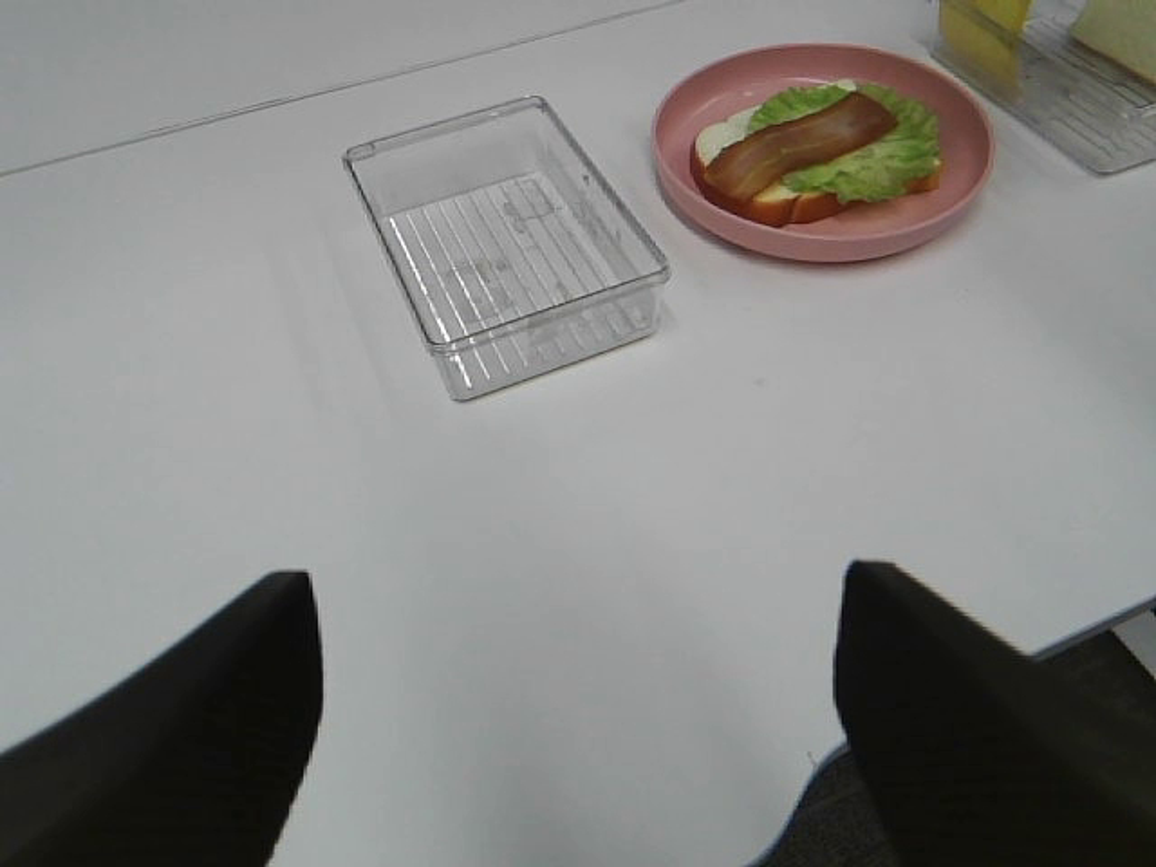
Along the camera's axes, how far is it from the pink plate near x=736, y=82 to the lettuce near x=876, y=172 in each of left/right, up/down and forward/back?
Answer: Right 0.069 m / down 0.086 m / back 0.089 m
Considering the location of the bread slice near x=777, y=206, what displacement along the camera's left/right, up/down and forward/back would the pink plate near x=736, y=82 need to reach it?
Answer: Right 0.008 m / down 0.107 m / back 0.096 m
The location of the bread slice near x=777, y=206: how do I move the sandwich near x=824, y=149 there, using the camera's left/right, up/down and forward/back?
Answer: Left 0.031 m / down 0.038 m / back 0.012 m
